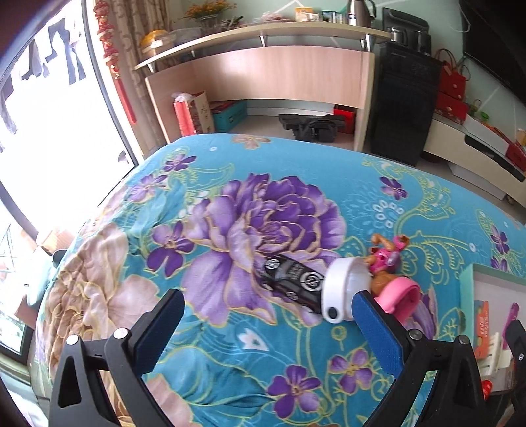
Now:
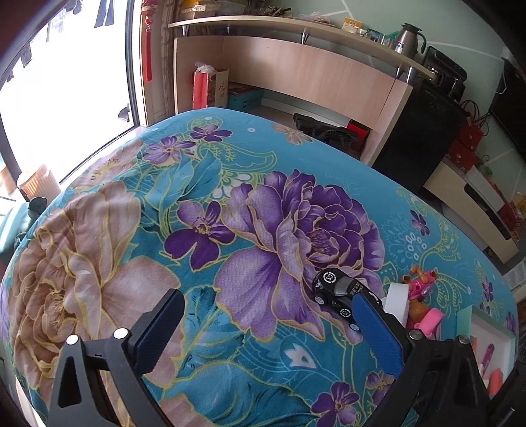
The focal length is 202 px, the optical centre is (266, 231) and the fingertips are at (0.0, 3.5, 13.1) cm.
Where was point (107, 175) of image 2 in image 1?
[104, 220]
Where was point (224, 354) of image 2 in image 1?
[189, 340]
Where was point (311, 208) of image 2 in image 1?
[263, 204]
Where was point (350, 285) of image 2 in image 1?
[289, 268]
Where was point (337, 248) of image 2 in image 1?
[289, 235]
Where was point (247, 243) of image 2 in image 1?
[205, 248]
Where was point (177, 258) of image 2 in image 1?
[155, 270]
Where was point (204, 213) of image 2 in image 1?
[172, 231]
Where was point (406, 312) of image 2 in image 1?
[368, 288]
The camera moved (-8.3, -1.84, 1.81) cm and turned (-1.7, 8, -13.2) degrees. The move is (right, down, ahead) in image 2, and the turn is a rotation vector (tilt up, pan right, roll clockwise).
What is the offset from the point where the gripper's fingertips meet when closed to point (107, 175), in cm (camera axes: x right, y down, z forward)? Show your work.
Match in image 1: (104, 220)
Lens distortion: too large to triangulate
Depth by eye: about 19.8 cm
Right of the camera: about -21.1 cm
Down from the camera: about -7.4 cm
From the fingertips = (right, down, depth) - fingertips = (-21.1, -7.4, 19.8) - (0.0, 3.5, 13.1) = (-21.1, -10.9, 6.7) cm
If I closed now, would that point be between the fingertips? no
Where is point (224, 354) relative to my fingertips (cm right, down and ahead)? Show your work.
Match in image 1: (189, 340)
Lens distortion: too large to triangulate
Depth by eye: about 13.1 cm
Right of the camera: about -3.2 cm
Down from the camera: about 9.3 cm
From the fingertips = (right, down, depth) - fingertips = (-3.2, 9.3, 13.1) - (0.0, 3.5, 13.1) = (-3.2, 5.8, 0.0) cm
If I closed now, would that point be between the fingertips? no
